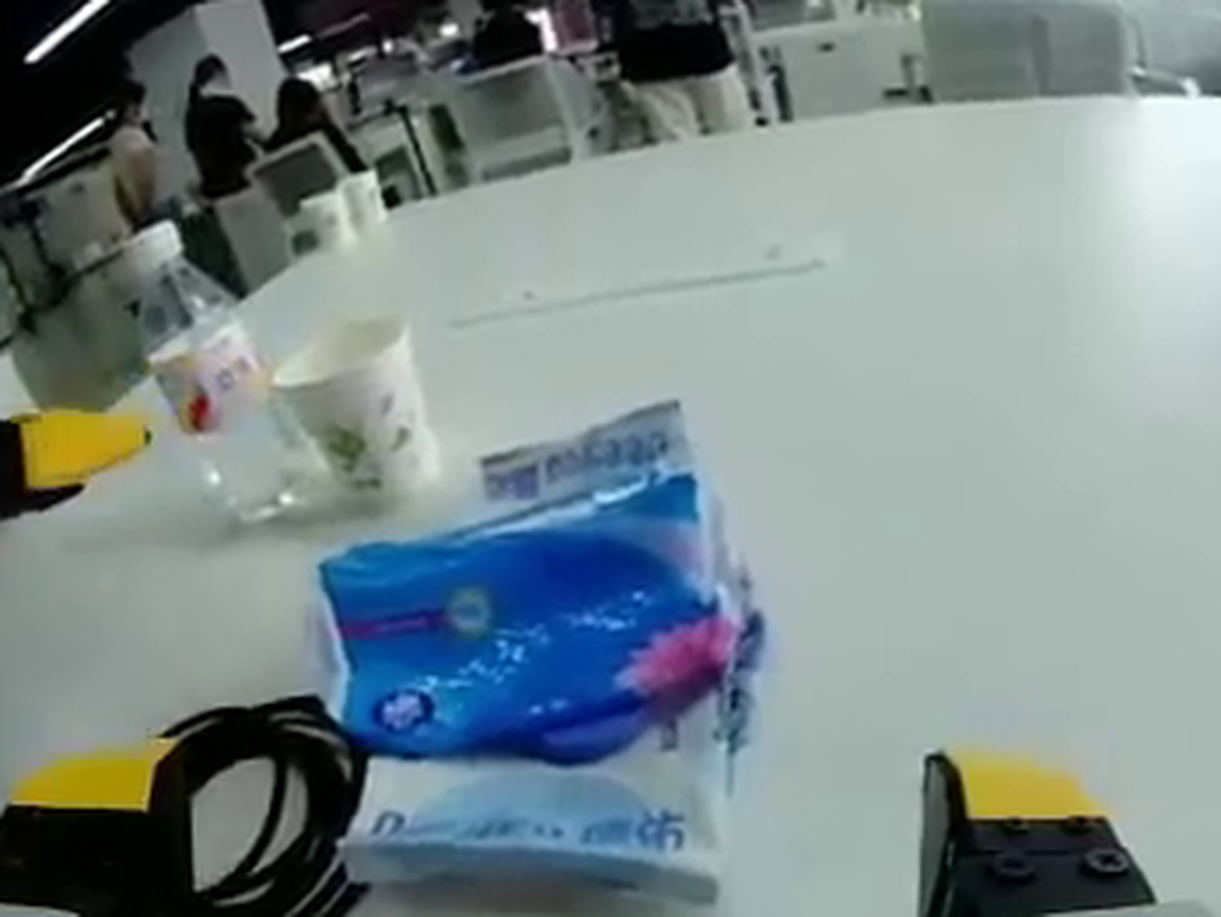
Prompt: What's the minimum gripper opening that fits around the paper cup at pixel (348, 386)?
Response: 6.1 cm, roughly.

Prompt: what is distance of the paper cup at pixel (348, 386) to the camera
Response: Its depth is about 33.9 cm.

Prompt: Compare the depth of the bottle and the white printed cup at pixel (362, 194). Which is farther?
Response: The white printed cup lies farther out.

